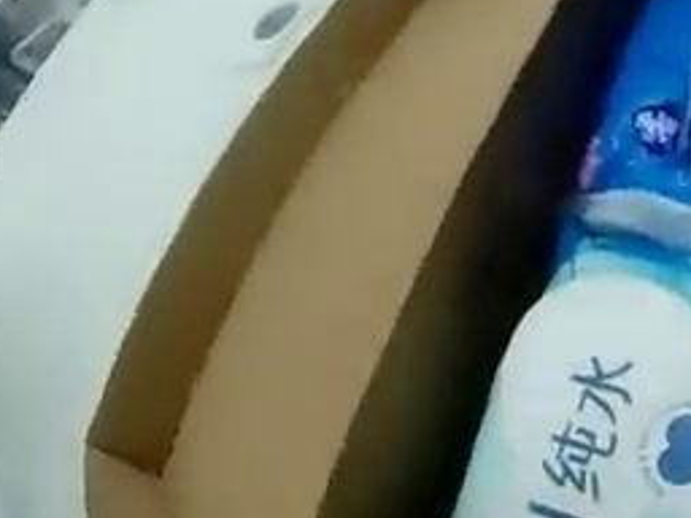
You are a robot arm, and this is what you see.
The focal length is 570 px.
Q1. Do you think the open shoe box located at column 290, row 341 or the wipes pack located at column 668, row 406 is closer to the camera?
A1. It looks like the wipes pack is nearer.

Q2. Do you think pixel column 346, row 155 or pixel column 565, row 384 is closer to the camera?
A2. It looks like pixel column 565, row 384 is nearer.

Q3. Do you think pixel column 149, row 230 or pixel column 665, row 9 is closer to the camera?
A3. It looks like pixel column 665, row 9 is nearer.

Q4. Do you think pixel column 330, row 268 or pixel column 446, row 311 is closer to the camera?
A4. It looks like pixel column 446, row 311 is nearer.

Q5. Now find how far the wipes pack located at column 668, row 406 is from pixel column 346, row 155.
A5. My estimate is 16.7 cm.

Q6. pixel column 381, row 260 further than 20 cm from cam
A6. no

